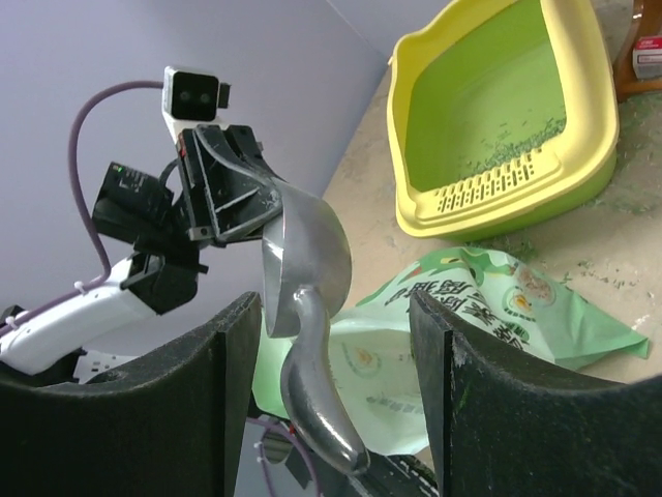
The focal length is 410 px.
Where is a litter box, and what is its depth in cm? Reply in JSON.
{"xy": [502, 116], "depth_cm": 61.8}
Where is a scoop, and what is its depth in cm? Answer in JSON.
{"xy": [306, 258], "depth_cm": 22.9}
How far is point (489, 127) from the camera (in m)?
0.628
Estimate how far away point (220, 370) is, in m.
0.097
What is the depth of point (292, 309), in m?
0.226
